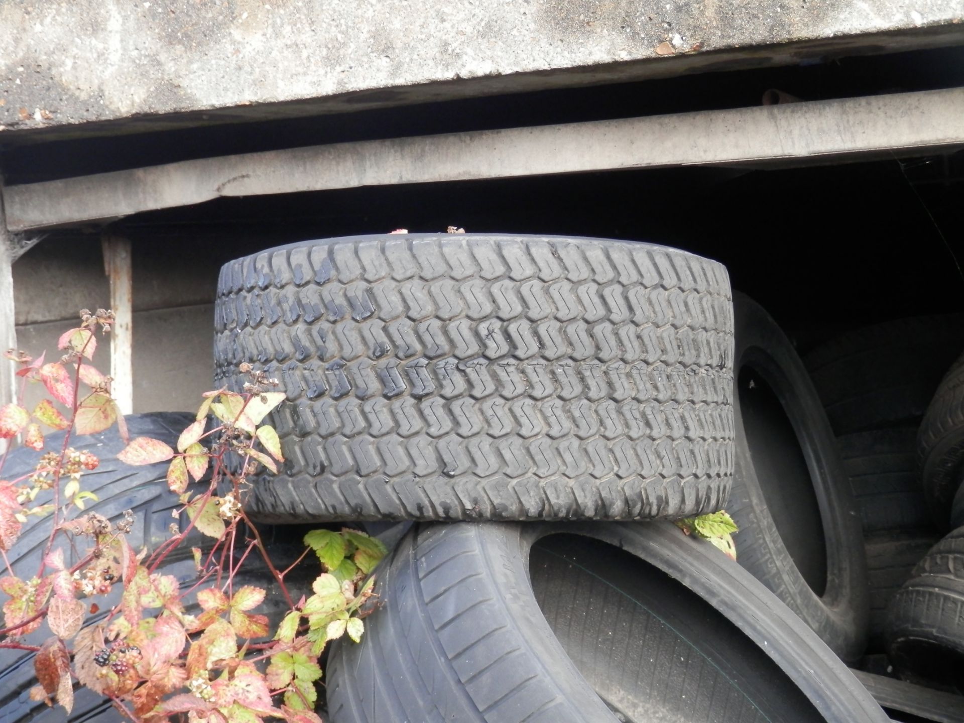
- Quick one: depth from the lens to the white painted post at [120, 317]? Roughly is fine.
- 78 in
